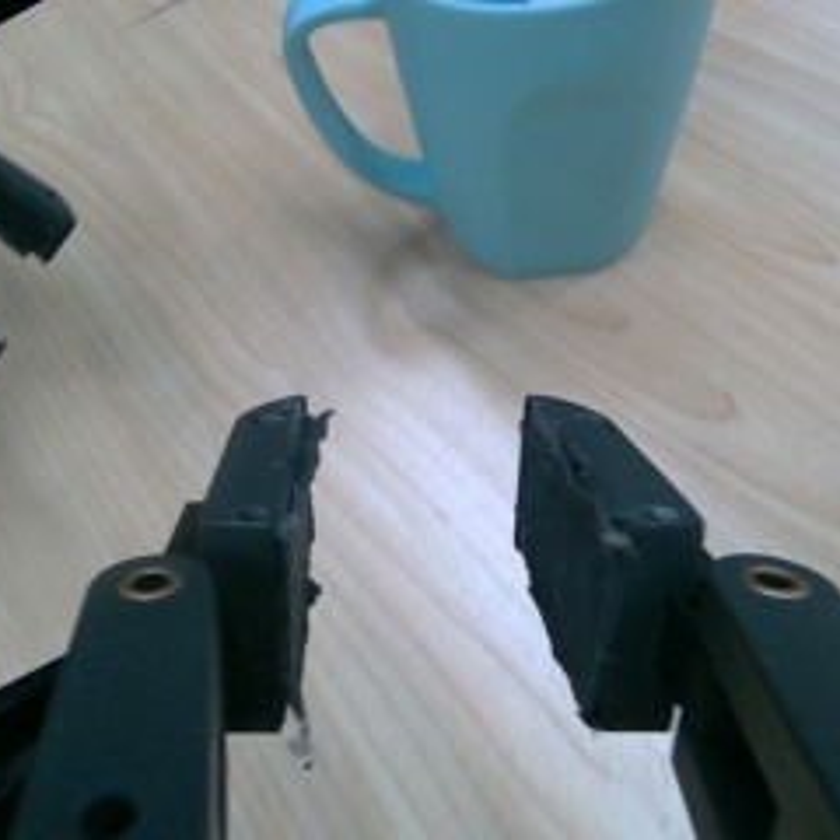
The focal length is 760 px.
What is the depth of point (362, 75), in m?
0.33
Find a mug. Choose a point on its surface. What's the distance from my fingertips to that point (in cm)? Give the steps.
Where the fingertips would meet: pixel (415, 463), depth ≈ 11.2 cm
Mug: pixel (544, 120), depth ≈ 19.5 cm
Forward = object depth - fingertip depth = 19.5 - 11.2 = 8.3 cm
Right of the fingertips ≈ 4.0 cm
Down from the fingertips ≈ -8.3 cm
Straight-line distance = √(forward² + right² + down²) = √(8.3² + 4.0² + (-8.3)²) = 12.4 cm
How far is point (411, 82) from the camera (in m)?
0.21
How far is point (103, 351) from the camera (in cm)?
27.8
